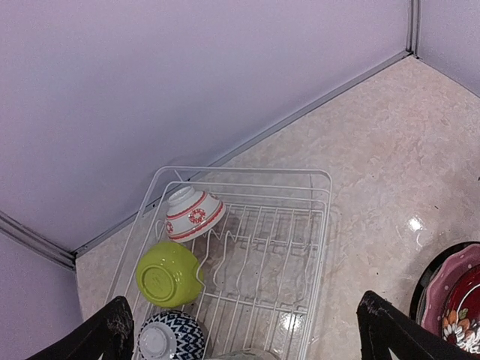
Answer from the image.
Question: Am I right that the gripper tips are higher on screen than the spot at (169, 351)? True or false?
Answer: true

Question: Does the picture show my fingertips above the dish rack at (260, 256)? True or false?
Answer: false

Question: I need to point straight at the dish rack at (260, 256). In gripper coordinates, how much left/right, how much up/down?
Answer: 3.4 centimeters right, 22.6 centimeters down

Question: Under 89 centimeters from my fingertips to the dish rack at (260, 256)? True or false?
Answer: true

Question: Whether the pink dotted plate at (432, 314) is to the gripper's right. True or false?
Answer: true

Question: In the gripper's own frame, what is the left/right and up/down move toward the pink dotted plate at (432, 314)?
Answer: 25.6 centimeters right, 18.8 centimeters down

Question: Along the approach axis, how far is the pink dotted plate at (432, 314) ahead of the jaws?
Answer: 8.9 centimeters

